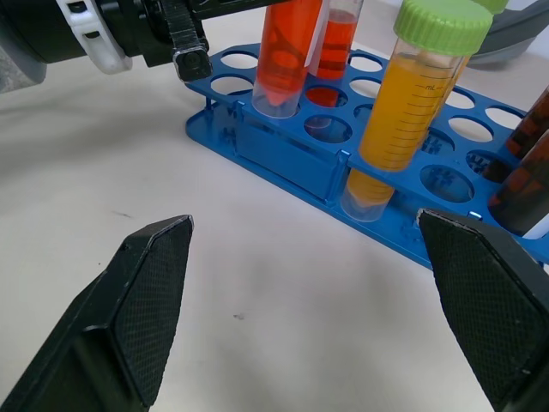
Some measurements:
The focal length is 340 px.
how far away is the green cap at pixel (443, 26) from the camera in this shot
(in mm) 126 mm
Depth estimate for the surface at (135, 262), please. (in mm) 69 mm
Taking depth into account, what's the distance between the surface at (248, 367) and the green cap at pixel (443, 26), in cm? 15.6 cm
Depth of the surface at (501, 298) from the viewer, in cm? 6.6 cm
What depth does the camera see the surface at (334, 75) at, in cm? 24.8 cm
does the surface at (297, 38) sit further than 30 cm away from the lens No
